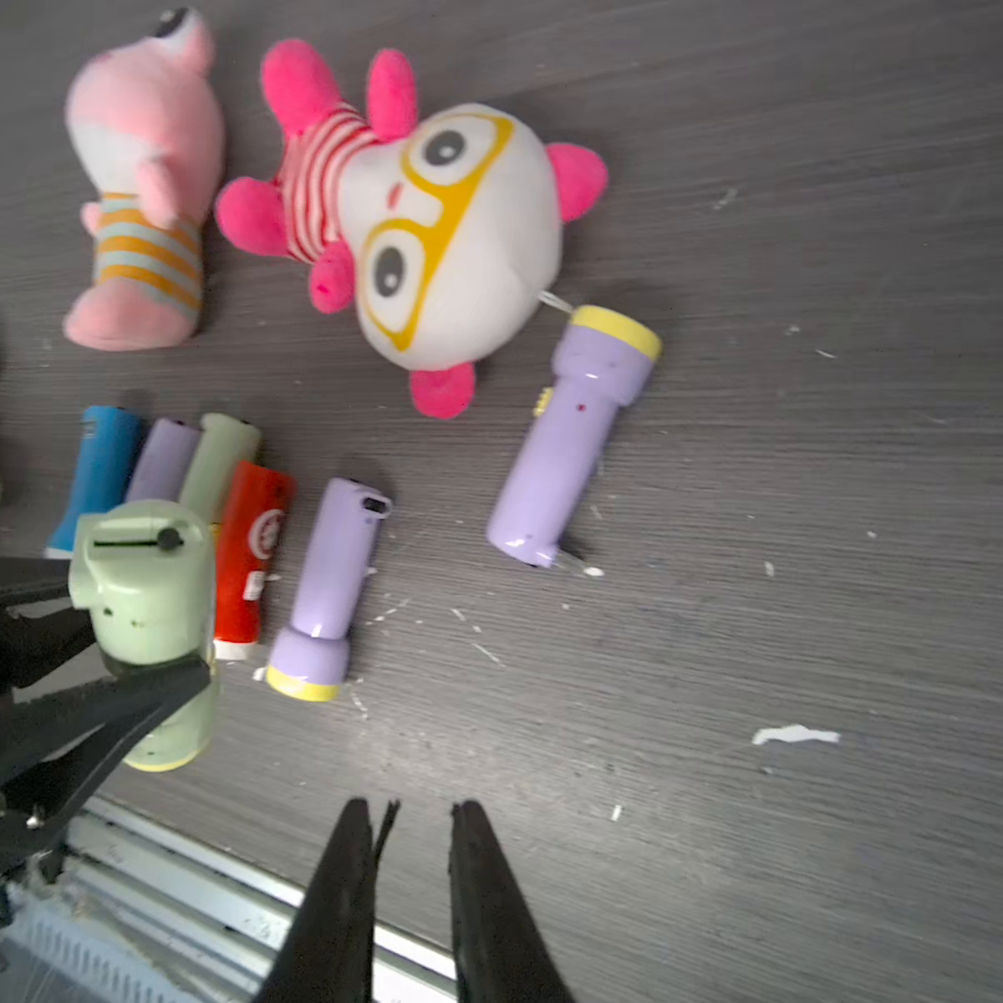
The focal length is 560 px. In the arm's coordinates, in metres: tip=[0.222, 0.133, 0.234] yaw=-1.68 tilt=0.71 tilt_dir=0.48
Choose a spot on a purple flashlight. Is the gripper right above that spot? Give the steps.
Purple flashlight: pixel (607, 353)
Where the gripper would land: (610, 655)
Error right in the picture ≈ 0.008 m
Error up in the picture ≈ 0.135 m
Picture right, in the arm's axes = (cos(yaw), sin(yaw)) = (cos(-1.68), sin(-1.68)) = (-0.109, -0.994)
Picture up, in the arm's axes = (-sin(yaw), cos(yaw)) = (0.994, -0.109)
Move = error right × picture right + error up × picture up = 0.008 × (-0.109, -0.994) + 0.135 × (0.994, -0.109) = (0.133, -0.023) m
Target = tip + move = (0.222, 0.133) + (0.133, -0.023) = (0.355, 0.110) m
Distance to move = √(0.133² + (-0.023)²) = 0.135 m
Lined up (within 0.02 m)? 0.135 ≥ 0.02, so no
